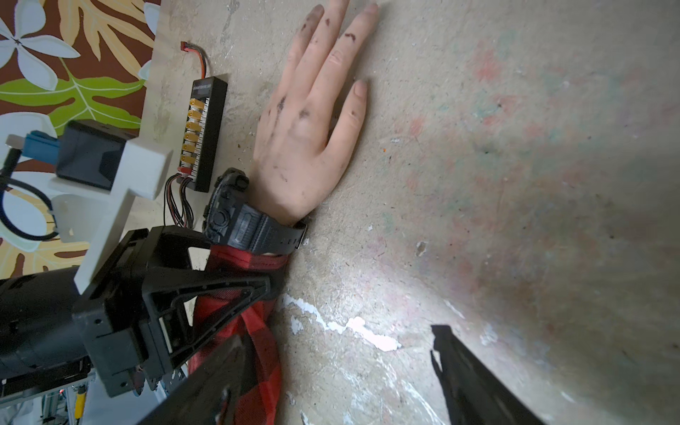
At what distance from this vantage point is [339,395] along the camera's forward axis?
179mm

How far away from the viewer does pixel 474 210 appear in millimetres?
135

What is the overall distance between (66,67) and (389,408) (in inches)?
30.45

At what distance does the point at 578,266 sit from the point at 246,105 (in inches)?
12.40

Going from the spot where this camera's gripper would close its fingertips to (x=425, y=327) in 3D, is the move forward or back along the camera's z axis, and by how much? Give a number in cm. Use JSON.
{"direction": "forward", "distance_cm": 5.1}

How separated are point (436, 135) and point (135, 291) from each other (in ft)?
0.702

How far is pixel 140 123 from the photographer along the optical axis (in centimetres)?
58.6

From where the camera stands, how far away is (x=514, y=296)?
0.122m

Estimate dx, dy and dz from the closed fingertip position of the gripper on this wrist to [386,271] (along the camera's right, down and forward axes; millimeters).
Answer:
(32, -13, 69)

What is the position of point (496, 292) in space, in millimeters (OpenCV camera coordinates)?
(84, 40, 126)

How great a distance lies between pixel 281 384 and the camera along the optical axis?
0.212 m

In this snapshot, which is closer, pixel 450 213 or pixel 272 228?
pixel 450 213

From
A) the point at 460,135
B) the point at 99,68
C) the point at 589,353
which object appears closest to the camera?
the point at 589,353

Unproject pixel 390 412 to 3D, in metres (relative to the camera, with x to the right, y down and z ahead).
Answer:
(0.034, 0.122, 0.155)

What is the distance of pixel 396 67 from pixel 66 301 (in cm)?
25.6

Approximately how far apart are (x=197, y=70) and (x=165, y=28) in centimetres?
23.0

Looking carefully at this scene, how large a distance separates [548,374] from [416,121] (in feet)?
0.471

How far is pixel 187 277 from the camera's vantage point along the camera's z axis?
15.7 centimetres

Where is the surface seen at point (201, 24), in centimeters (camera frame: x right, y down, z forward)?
(-22.1, -28.2, 38.5)

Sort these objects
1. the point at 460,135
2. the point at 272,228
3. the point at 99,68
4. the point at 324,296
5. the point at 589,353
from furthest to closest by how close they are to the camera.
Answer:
the point at 99,68 → the point at 324,296 → the point at 272,228 → the point at 460,135 → the point at 589,353

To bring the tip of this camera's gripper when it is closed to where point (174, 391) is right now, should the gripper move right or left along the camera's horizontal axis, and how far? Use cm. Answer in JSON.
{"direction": "left", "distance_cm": 4.8}

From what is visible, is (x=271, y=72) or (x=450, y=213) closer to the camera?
(x=450, y=213)

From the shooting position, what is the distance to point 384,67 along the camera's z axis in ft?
0.579

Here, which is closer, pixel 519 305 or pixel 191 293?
pixel 519 305

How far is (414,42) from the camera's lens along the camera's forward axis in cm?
16.4

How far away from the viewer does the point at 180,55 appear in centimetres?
43.3

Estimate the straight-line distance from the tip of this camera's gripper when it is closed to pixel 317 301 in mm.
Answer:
106
